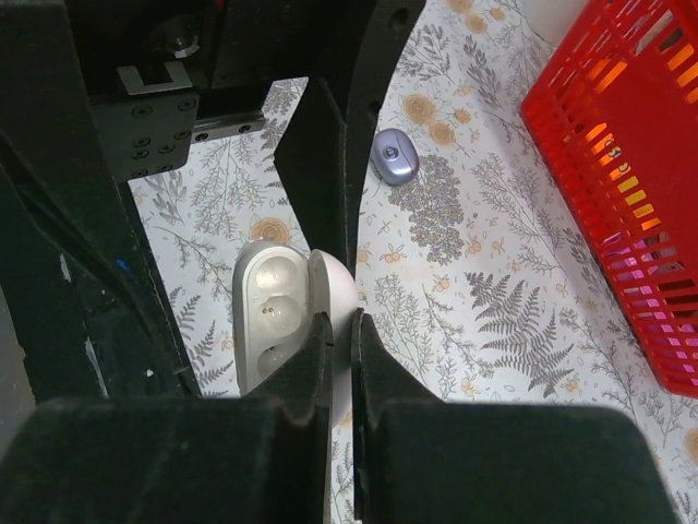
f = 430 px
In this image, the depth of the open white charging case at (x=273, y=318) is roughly 149 millimetres.
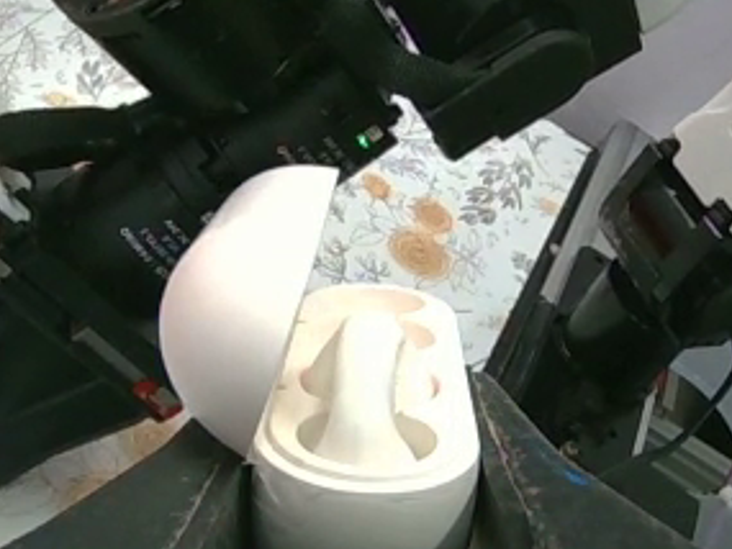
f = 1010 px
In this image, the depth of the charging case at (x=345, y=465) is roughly 98 millimetres.
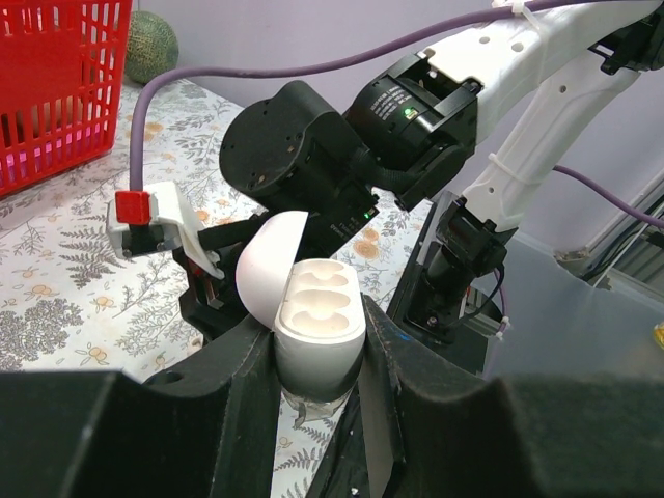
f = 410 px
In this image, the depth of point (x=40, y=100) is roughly 437 millimetres.
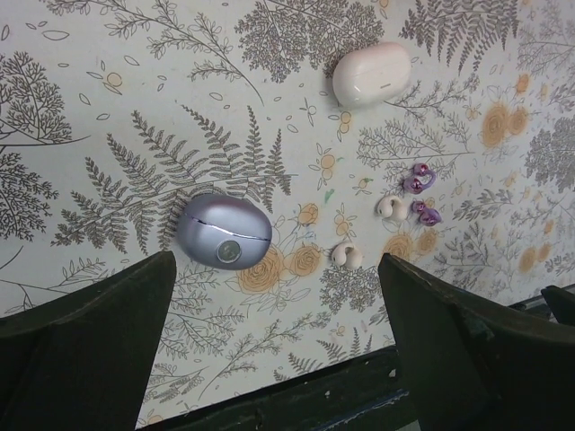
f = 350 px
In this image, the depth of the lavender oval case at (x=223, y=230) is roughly 217 millimetres.
